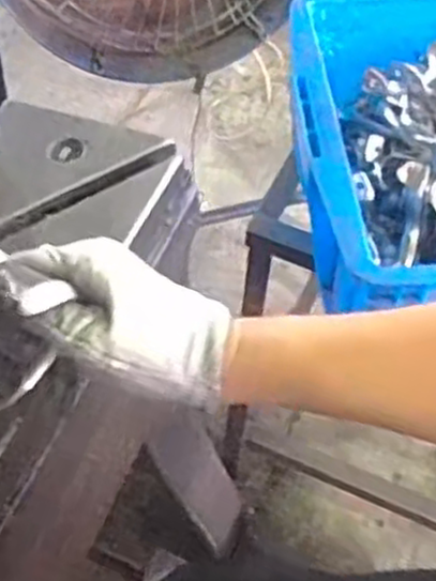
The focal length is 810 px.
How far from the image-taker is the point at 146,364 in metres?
0.353

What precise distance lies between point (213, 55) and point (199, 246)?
1.685ft

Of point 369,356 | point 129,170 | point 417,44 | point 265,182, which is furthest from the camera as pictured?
point 265,182

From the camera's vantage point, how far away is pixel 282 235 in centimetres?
79.6

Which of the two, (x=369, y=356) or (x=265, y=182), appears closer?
(x=369, y=356)

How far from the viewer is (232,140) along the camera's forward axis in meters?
1.622

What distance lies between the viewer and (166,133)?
171.5cm

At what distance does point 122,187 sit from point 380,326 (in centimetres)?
20.9

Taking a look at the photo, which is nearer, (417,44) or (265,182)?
(417,44)

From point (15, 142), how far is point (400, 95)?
1.068ft

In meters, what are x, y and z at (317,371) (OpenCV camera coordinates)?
(0.044, 0.036, 0.370)

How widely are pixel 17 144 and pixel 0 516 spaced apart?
242 millimetres

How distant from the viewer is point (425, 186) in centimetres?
64.0

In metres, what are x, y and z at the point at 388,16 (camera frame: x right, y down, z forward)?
(0.164, -0.264, 0.763)

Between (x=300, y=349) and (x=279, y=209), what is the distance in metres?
0.443

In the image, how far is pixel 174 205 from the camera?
53.2 centimetres

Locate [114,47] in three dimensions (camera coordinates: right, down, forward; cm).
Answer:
(-13.0, -30.5, 98.8)

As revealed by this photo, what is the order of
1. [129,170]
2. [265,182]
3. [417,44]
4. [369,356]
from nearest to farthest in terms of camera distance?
[369,356] < [129,170] < [417,44] < [265,182]

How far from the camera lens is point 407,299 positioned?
574 mm

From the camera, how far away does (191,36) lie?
1.010 m

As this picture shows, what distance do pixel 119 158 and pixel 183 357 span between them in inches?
7.98

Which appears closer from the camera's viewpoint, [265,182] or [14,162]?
[14,162]

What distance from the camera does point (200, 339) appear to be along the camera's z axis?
378 millimetres
